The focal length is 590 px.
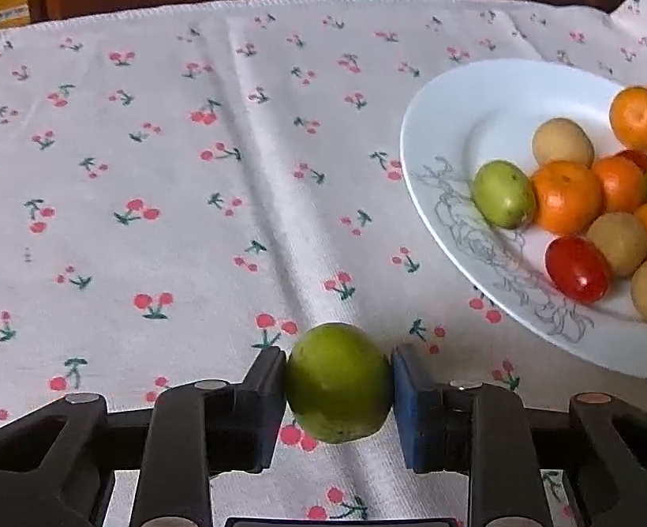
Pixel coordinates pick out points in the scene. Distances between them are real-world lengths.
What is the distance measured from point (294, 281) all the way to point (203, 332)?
0.04 m

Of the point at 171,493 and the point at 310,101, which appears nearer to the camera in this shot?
the point at 171,493

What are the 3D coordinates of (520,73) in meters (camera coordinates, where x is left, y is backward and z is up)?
(-0.111, -0.308, 0.107)

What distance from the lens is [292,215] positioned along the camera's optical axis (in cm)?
23.6

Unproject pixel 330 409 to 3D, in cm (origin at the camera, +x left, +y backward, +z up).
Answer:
(-0.2, -14.4, -3.6)

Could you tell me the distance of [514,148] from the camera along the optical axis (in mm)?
276

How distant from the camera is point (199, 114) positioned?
0.27 metres

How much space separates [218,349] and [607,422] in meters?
0.14

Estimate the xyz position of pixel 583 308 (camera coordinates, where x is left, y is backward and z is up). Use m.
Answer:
(-0.100, -0.212, -0.019)

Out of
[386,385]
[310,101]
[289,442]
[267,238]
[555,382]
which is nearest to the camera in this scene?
[386,385]

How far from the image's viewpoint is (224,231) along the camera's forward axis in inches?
8.96

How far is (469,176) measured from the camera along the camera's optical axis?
25.4 cm

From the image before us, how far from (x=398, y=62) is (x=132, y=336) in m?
0.21

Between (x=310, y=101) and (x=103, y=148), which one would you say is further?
(x=310, y=101)

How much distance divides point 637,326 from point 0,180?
273 millimetres

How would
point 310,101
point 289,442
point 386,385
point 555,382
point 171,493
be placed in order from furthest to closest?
point 310,101, point 555,382, point 289,442, point 386,385, point 171,493

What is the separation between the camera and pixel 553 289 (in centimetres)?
21.7

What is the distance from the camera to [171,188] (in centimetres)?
23.9

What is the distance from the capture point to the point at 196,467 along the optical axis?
7.9cm

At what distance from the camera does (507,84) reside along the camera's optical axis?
302mm

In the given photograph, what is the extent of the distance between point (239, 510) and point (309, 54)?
0.24m

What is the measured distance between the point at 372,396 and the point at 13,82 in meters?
0.25

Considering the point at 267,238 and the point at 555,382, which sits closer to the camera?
the point at 555,382
